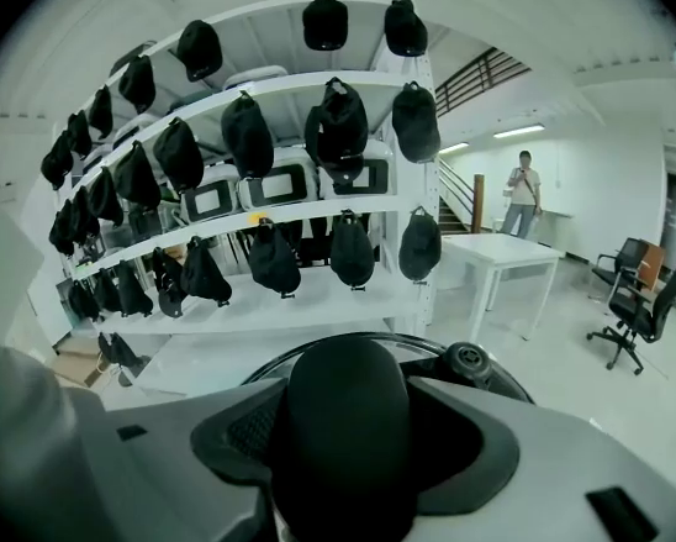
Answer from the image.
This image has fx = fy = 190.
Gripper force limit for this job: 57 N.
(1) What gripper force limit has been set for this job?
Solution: The gripper force limit is set to 57 N.
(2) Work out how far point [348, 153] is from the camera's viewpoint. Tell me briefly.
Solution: About 50.7 centimetres from the camera.
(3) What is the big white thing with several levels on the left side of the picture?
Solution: It is a white shelving rack with black items hanging from it.
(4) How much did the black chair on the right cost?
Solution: Can't tell from the photo.
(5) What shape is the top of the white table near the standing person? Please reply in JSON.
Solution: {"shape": "rectangular"}
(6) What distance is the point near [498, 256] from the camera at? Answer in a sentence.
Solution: The camera is 81.4 centimetres from the point near [498, 256].
